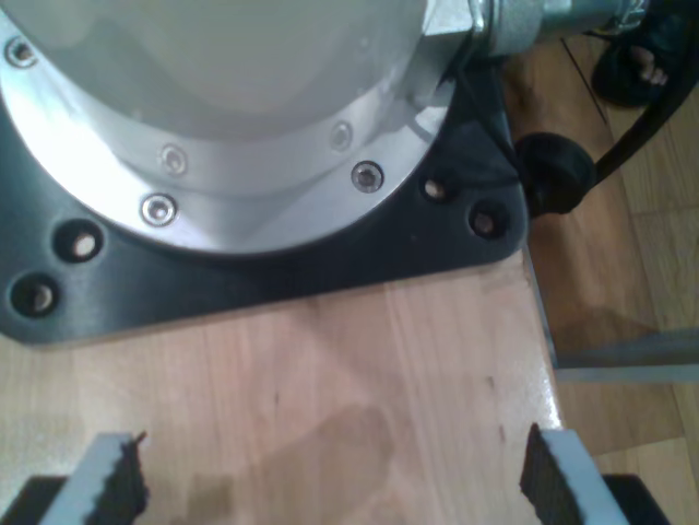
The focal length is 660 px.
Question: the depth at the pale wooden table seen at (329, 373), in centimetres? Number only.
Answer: 18.5

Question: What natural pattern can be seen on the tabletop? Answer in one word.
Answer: Woodgrain

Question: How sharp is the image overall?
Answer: The image is somewhat soft and grainy, with fine details slightly blurred.

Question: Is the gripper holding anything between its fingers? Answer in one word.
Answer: No

